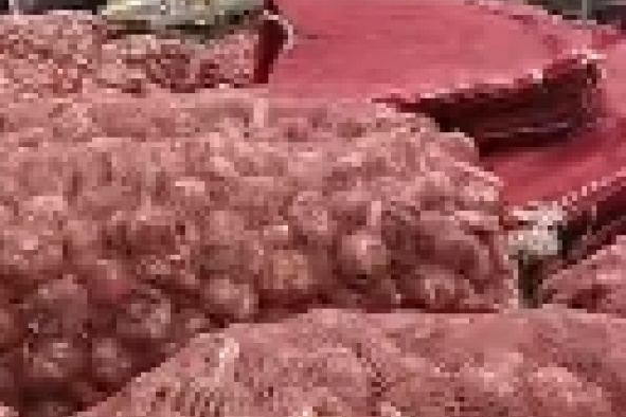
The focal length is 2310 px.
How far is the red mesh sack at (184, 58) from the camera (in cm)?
287.9
